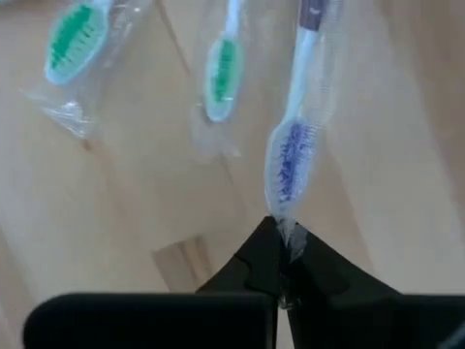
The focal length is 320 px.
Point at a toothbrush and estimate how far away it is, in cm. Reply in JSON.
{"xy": [224, 63], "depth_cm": 11.8}
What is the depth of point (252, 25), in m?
0.124
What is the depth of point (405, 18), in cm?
12.9
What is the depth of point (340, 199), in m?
0.136
